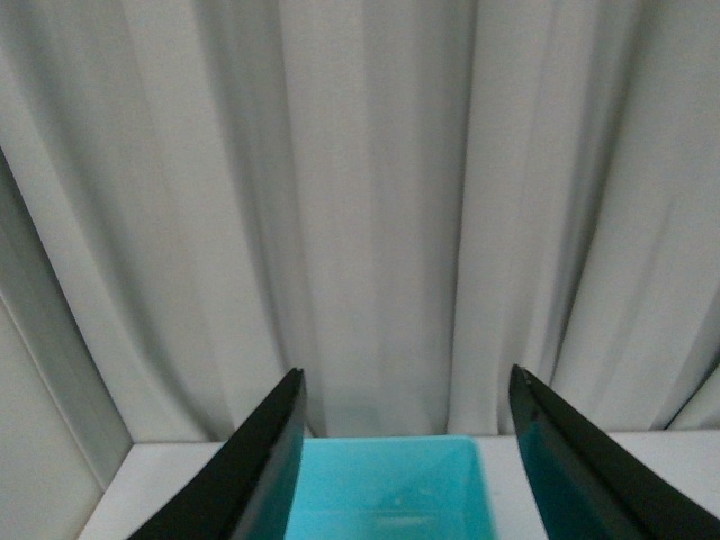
Input: Between the point at (98, 282) and the point at (403, 84), what's closest to the camera? Tell me briefly.
Output: Going with the point at (403, 84).
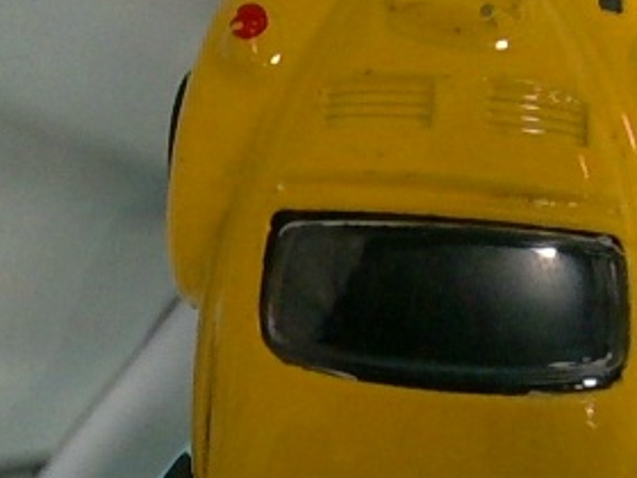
Input: Between the point at (519, 139) and the point at (101, 5), what's closest to the camera? Tell me briefly.
Output: Going with the point at (519, 139).
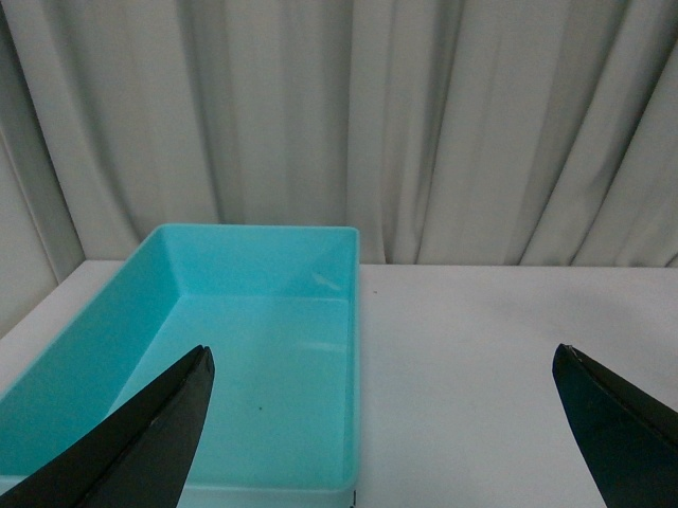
Input: Between the point at (167, 40) and the point at (150, 188), what's closest to the camera? Tell me briefly.
Output: Going with the point at (167, 40).
